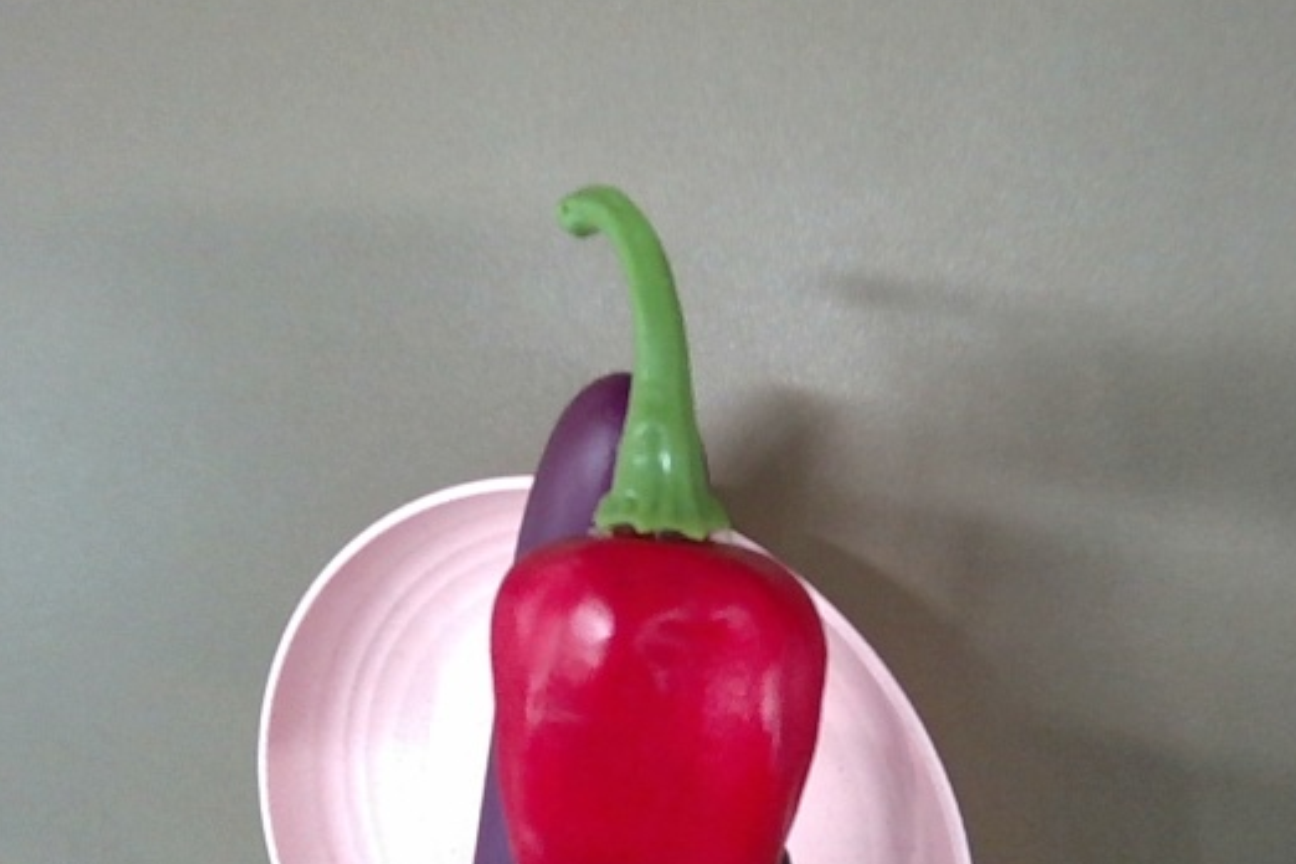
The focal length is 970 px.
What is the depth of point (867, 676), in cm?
20.4
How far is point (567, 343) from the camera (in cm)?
24.0
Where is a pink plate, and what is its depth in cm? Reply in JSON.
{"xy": [378, 688], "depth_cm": 26.9}
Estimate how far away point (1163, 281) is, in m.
0.192
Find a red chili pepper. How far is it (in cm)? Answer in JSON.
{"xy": [654, 649], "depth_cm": 10.7}
